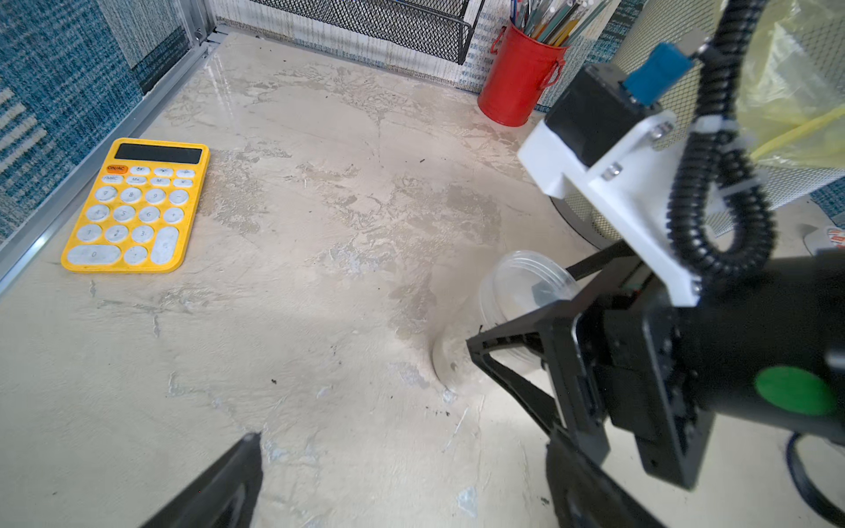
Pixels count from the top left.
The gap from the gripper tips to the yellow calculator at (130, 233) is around 12 in.
